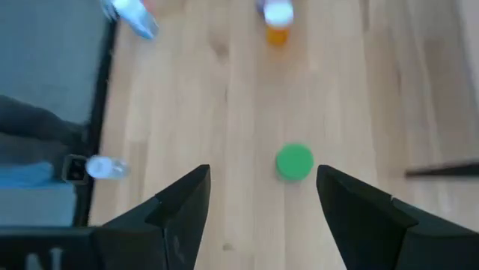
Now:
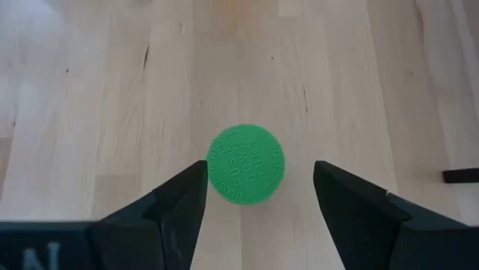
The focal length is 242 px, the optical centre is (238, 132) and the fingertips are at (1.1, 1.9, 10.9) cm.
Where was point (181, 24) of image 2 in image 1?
[248, 75]
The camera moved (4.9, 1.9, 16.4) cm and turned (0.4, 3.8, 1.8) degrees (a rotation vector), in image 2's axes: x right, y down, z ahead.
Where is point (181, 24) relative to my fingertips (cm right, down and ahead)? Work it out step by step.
In image 1: (248, 75)
Lens distortion: small
Without the rotation = (248, 75) rotated by (-0.4, -3.8, -1.8) degrees = (230, 77)
Parallax in y = 77 - 24 = 53 px
Pixels from centre = 77 - 132 = -55 px
Depth = (focal length * move down - pixels from centre * move ahead) / parallax = (242 * 1.9 - (-55) * 16.4) / 53 = (459.8 - (-902)) / 53 = 1361.8 / 53 = 25.7 cm
Right of the camera = (x - centre x) * depth / focal length = (181 - 238) * 25.7 / 242 = -6.1 cm
Down from the camera = (y - centre y) * depth / focal length = (24 - 132) * 25.7 / 242 = -11.5 cm
From the fingertips = (right, down, depth) - fingertips = (-6.1, -11.5, 25.7) - (1.1, 1.9, 10.9) = (-7.2, -13.4, 14.8) cm
Between the fingers? no
